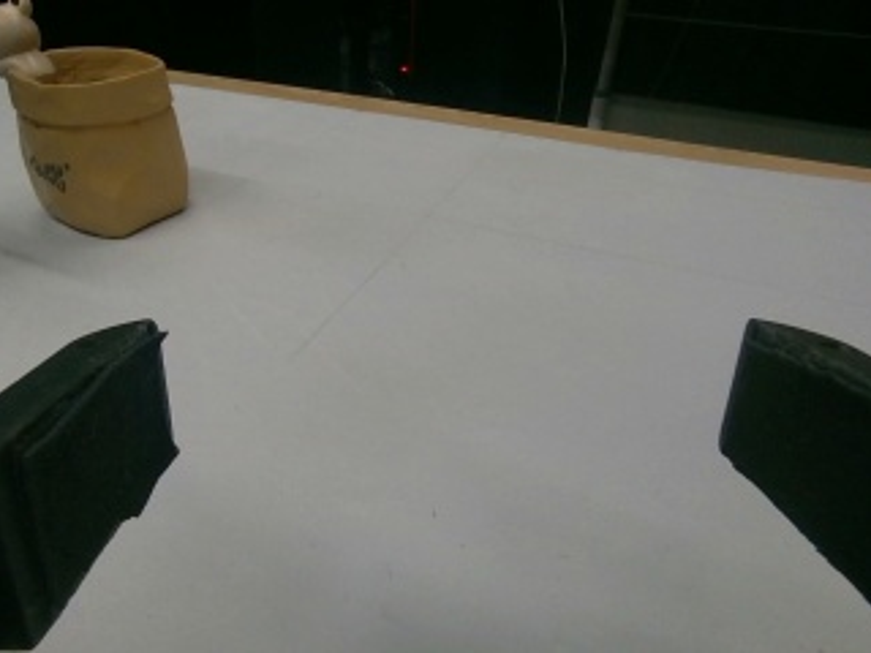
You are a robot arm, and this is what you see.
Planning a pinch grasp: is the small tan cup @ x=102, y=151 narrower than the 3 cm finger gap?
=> no
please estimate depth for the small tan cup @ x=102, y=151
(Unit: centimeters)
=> 27.9 cm
